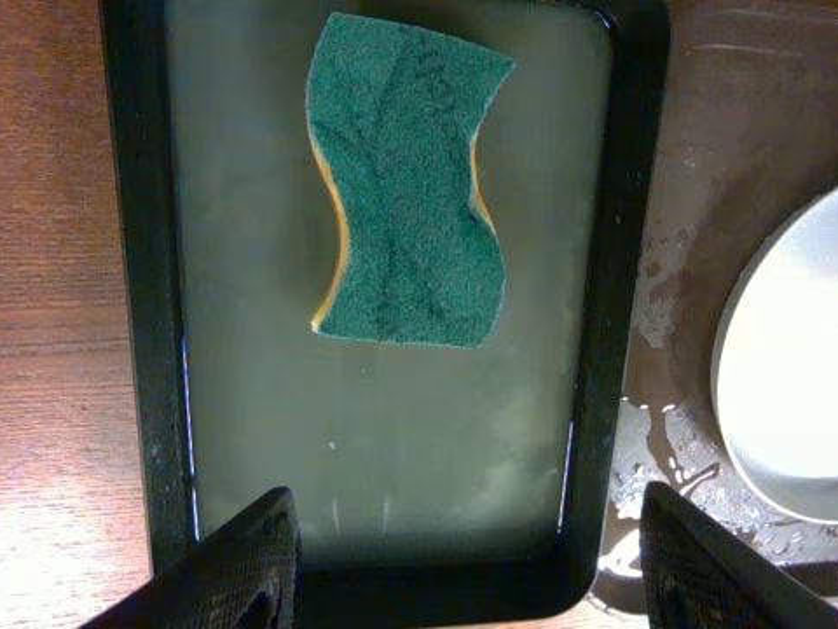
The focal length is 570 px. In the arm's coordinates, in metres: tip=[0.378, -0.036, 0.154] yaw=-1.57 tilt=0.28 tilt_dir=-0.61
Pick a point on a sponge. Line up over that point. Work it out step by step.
Sponge: pixel (404, 81)
Where the gripper would land: (415, 324)
Offset right in the picture ≈ -0.003 m
Offset up in the picture ≈ 0.089 m
Picture right, in the arm's axes = (cos(yaw), sin(yaw)) = (cos(-1.57), sin(-1.57)) = (0.001, -1.000)
Picture up, in the arm's axes = (-sin(yaw), cos(yaw)) = (1.000, 0.001)
Move = offset right × picture right + offset up × picture up = -0.003 × (0.001, -1.000) + 0.089 × (1.000, 0.001) = (0.089, 0.003) m
Target = tip + move = (0.378, -0.036) + (0.089, 0.003) = (0.467, -0.033) m
Length of the move = √(0.089² + 0.003²) = 0.089 m
Lined up to begin with (within 0.02 m)? 0.089 ≥ 0.02, so no
